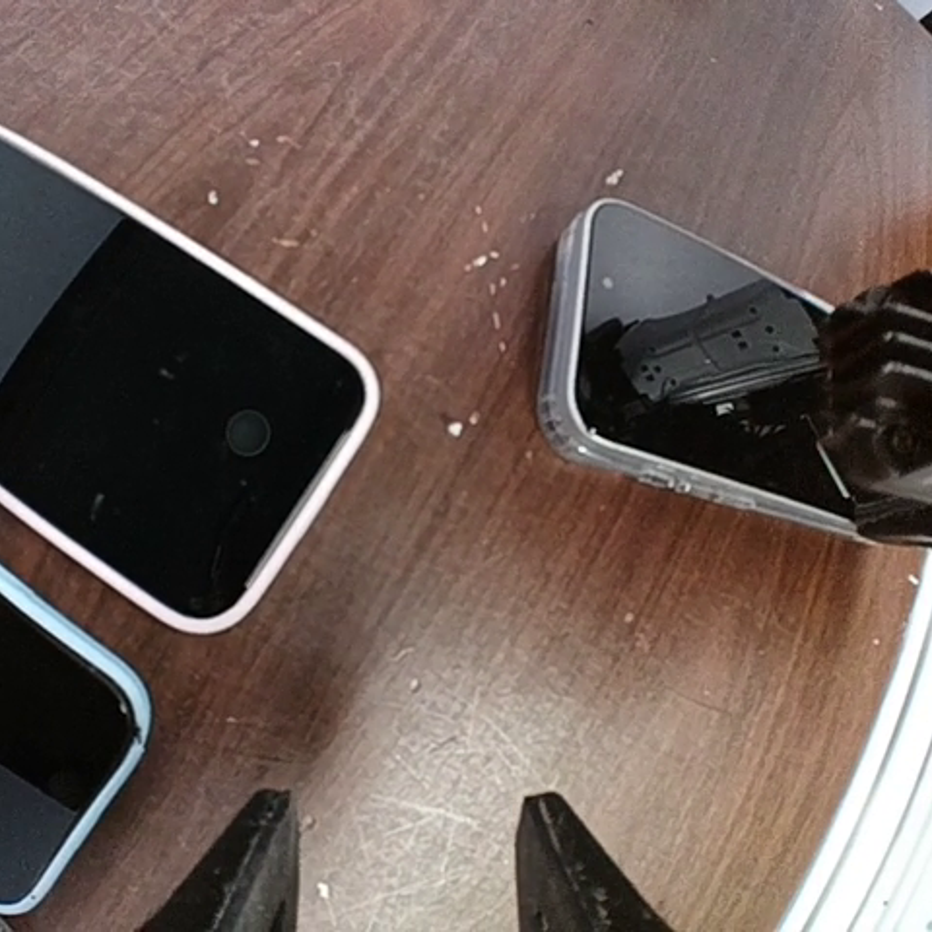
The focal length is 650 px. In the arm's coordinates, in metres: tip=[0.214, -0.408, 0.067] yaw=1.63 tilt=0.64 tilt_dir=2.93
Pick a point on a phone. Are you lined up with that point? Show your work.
Phone: pixel (144, 402)
Spot straight below the gripper: (361, 750)
Gap right in the image ≈ -0.052 m
Gap up in the image ≈ 0.078 m
Image right, in the arm's axes = (cos(yaw), sin(yaw)) = (cos(1.63), sin(1.63)) = (-0.059, 0.998)
Image up, in the arm's axes = (-sin(yaw), cos(yaw)) = (-0.998, -0.059)
Move = gap right × image right + gap up × image up = -0.052 × (-0.059, 0.998) + 0.078 × (-0.998, -0.059) = (-0.075, -0.056) m
Target = tip + move = (0.214, -0.408) + (-0.075, -0.056) = (0.139, -0.464) m
Length of the move = √((-0.075)² + (-0.056)²) = 0.094 m
Lined up (within 0.02 m)? 0.094 ≥ 0.02, so no
